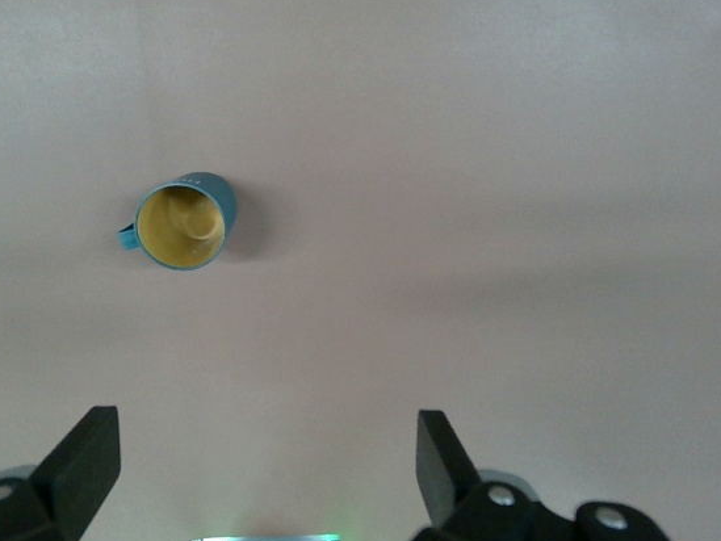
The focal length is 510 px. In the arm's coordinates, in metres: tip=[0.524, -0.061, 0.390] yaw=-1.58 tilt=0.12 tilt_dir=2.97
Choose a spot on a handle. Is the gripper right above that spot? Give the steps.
Handle: at (126, 234)
Going straight down, the gripper lands at: (299, 208)
Error right in the picture ≈ -0.159 m
Error up in the picture ≈ -0.008 m
Picture right, in the arm's axes = (cos(yaw), sin(yaw)) = (cos(-1.58), sin(-1.58)) = (-0.009, -1.000)
Picture up, in the arm's axes = (-sin(yaw), cos(yaw)) = (1.000, -0.009)
Move = error right × picture right + error up × picture up = -0.159 × (-0.009, -1.000) + (-0.008) × (1.000, -0.009) = (-0.007, 0.159) m
Goal = tip + move = (0.524, -0.061) + (-0.007, 0.159) = (0.517, 0.098) m
Distance to move = √((-0.007)² + 0.159²) = 0.159 m
Lined up (within 0.02 m)? 0.159 ≥ 0.02, so no
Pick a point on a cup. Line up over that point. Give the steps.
Cup: at (185, 219)
Going straight down, the gripper lands at: (299, 208)
Error right in the picture ≈ -0.123 m
Error up in the picture ≈ -0.011 m
Picture right, in the arm's axes = (cos(yaw), sin(yaw)) = (cos(-1.58), sin(-1.58)) = (-0.009, -1.000)
Picture up, in the arm's axes = (-sin(yaw), cos(yaw)) = (1.000, -0.009)
Move = error right × picture right + error up × picture up = -0.123 × (-0.009, -1.000) + (-0.011) × (1.000, -0.009) = (-0.010, 0.123) m
Goal = tip + move = (0.524, -0.061) + (-0.010, 0.123) = (0.514, 0.062) m
Distance to move = √((-0.010)² + 0.123²) = 0.123 m
Lined up before moving (within 0.02 m)? 0.123 ≥ 0.02, so no
